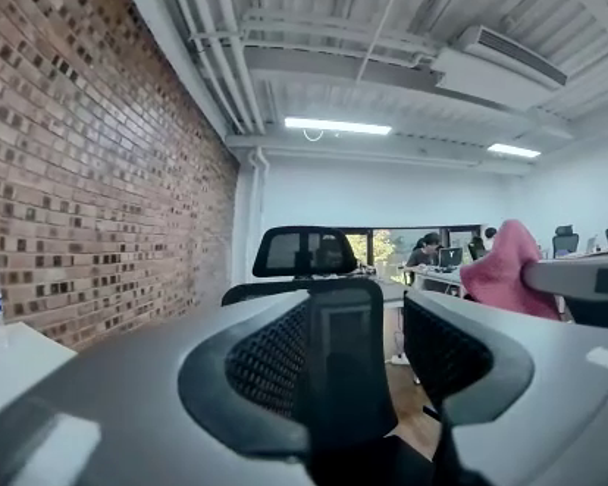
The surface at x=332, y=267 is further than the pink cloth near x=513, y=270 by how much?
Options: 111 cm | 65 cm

65 cm

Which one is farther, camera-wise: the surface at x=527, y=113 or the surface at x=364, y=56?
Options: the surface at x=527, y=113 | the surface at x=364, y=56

the surface at x=527, y=113

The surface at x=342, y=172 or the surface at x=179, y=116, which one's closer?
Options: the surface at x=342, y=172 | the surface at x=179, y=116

the surface at x=179, y=116

